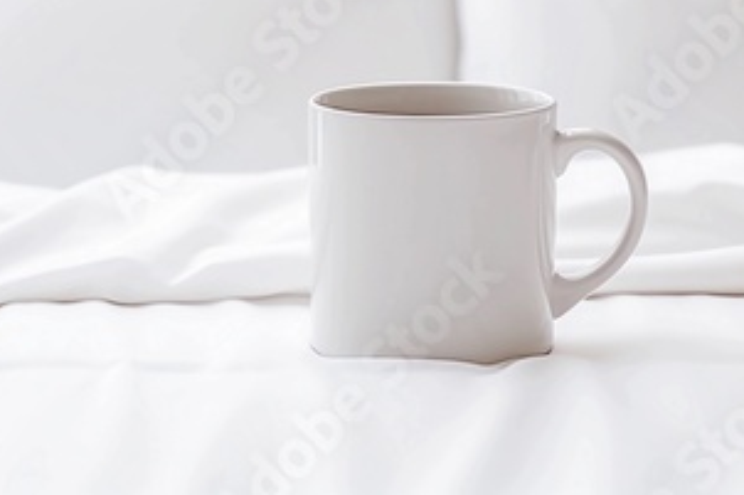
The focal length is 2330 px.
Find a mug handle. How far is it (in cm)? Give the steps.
Location: (634, 222)
Edge pixels: (567, 311), (609, 136)
Size in the image = sqrt((609 - 567)**2 + (311 - 136)**2) = 180 px
True size ~ 6.2 cm
Depth = focal length * true size / size in the image = 2330 * 6.2 / 180 = 80.3 cm
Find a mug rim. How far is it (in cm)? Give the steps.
Location: (437, 87)
Edge pixels: (309, 99), (555, 102)
Size in the image = sqrt((555 - 309)**2 + (102 - 99)**2) = 246 px
True size ~ 8.5 cm
Depth = focal length * true size / size in the image = 2330 * 8.5 / 246 = 80.5 cm
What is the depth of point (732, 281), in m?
0.89
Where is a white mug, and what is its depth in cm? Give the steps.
Location: (447, 220)
Edge pixels: (314, 242), (646, 188)
Size in the image = sqrt((646 - 314)**2 + (242 - 188)**2) = 336 px
True size ~ 11.3 cm
Depth = focal length * true size / size in the image = 2330 * 11.3 / 336 = 78.4 cm
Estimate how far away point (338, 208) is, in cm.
78.2
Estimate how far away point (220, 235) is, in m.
0.94
